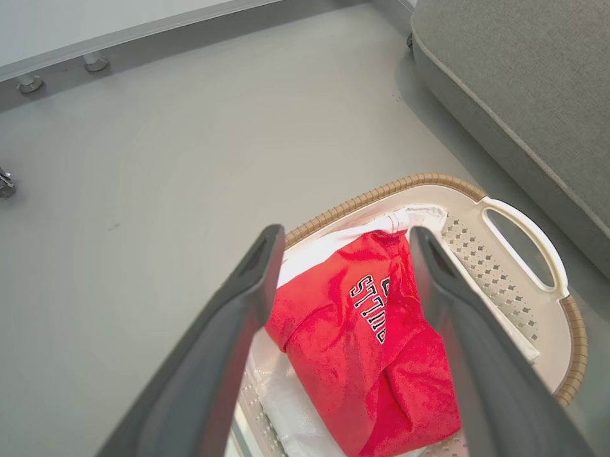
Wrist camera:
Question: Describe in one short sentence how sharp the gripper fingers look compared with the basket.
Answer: The gripper fingers look blurry, while the basket is in sharper focus.

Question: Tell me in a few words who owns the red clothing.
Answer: Can't tell from the photo.

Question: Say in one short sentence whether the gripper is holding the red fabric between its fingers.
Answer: No, the gripper's fingers are open and not holding the red fabric.

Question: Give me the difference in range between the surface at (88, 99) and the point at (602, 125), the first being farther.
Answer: About 20.2 centimetres

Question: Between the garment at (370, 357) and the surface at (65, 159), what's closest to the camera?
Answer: The garment at (370, 357)

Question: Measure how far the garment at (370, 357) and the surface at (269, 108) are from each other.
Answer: About 38.2 centimetres

